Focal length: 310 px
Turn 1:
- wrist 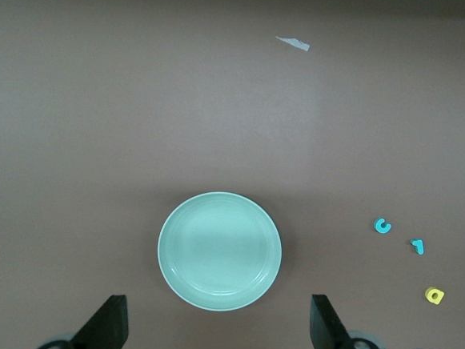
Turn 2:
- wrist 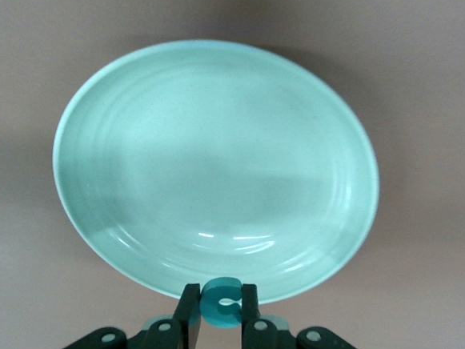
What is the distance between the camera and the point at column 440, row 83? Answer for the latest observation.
16.9 cm

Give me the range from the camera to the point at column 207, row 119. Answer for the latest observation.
18.9 cm

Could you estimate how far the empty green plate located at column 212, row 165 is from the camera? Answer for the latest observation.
20.6 cm

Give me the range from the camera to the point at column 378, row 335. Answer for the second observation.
29.8 cm

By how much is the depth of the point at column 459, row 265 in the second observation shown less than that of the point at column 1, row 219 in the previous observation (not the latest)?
29.1 cm

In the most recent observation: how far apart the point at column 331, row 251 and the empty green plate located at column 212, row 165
10.3 cm

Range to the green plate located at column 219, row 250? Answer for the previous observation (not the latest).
51.4 cm

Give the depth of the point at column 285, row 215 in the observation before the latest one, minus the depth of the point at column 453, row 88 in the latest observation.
33.8 cm

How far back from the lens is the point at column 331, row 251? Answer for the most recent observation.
21.6 cm

